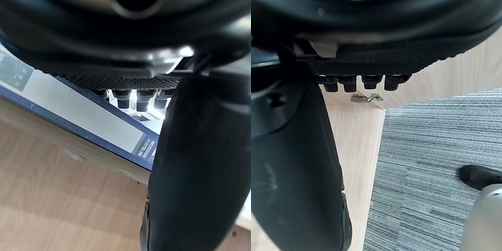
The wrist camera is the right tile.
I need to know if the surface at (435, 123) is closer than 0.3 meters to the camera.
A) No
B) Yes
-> A
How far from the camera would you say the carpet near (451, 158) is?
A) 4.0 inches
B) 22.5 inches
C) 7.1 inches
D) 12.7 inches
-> B
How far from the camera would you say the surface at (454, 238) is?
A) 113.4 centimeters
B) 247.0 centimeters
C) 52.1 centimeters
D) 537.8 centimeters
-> C
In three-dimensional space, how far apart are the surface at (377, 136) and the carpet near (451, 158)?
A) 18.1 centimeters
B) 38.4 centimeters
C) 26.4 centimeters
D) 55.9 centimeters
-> C
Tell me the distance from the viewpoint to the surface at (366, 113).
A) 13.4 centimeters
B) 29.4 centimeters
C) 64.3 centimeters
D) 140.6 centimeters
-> C
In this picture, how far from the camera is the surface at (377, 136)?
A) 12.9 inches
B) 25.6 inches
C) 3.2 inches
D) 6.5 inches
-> B
